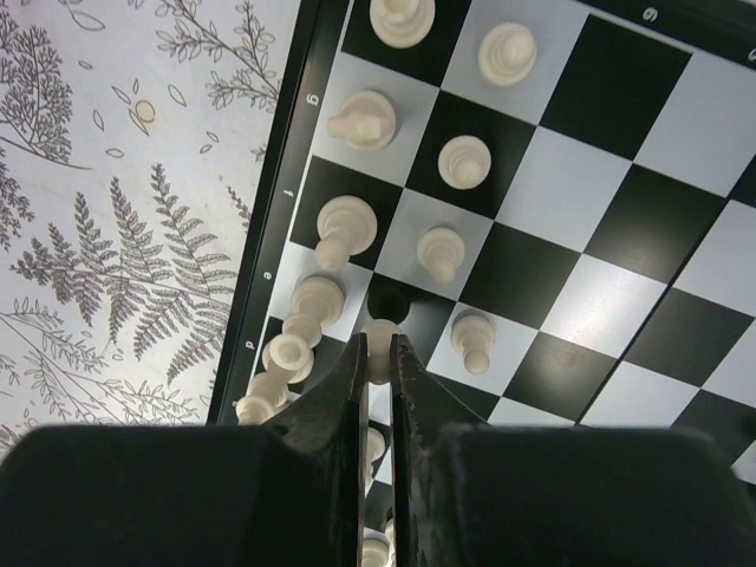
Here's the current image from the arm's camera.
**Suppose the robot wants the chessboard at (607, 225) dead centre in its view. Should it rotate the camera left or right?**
Right.

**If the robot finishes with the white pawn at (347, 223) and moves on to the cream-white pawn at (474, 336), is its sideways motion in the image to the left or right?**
Right.

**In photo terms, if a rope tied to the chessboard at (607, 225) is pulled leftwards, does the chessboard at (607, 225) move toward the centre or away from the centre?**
Toward the centre.

